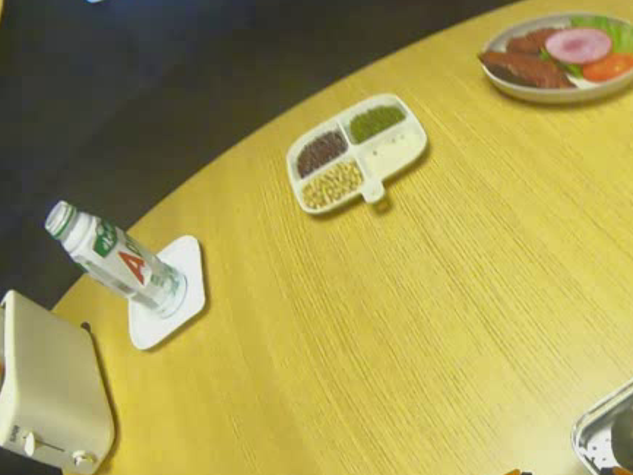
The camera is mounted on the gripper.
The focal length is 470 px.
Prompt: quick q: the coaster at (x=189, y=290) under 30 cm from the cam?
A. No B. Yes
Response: A

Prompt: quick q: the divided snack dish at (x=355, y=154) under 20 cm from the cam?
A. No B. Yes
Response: A

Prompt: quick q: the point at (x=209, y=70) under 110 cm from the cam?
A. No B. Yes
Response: B

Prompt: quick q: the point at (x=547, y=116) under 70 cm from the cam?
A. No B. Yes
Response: B

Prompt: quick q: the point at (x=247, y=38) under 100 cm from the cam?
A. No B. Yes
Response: B

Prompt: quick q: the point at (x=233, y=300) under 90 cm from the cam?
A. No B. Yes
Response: B

